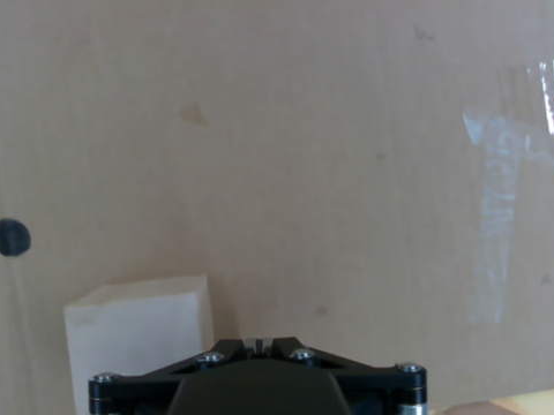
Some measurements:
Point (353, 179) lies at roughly 301 mm from the camera.
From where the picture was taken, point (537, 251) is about 307 mm away.
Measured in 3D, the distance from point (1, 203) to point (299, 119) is 174 mm.
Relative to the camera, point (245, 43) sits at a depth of 297 mm.
